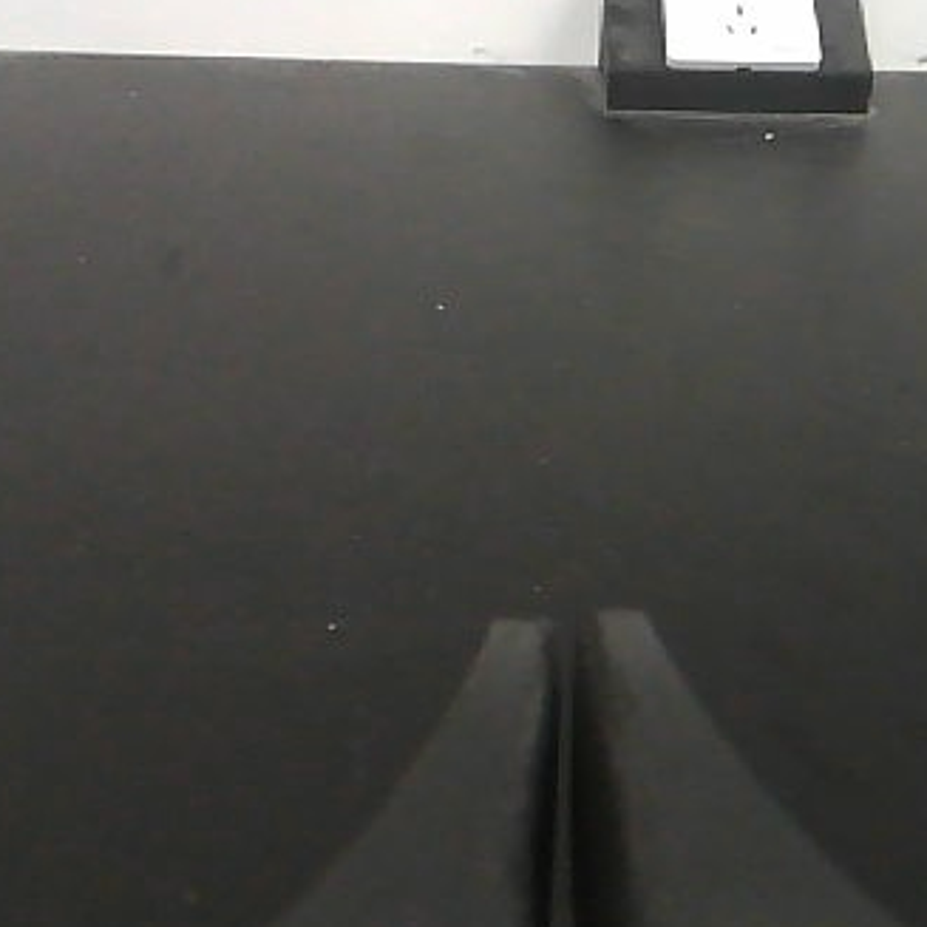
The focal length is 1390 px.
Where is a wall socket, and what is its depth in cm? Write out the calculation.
Pixel: (741, 9)
Edge pixels: (664, 8), (815, 8)
Size in pixels = 815 − 664 = 151 px
True size ≈ 8.5 cm
Depth = focal length × true size / size in pixels = 1390 × 8.5 / 151 = 78.2 cm
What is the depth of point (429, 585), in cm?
38.4
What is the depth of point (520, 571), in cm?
39.1
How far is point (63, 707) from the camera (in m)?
0.336
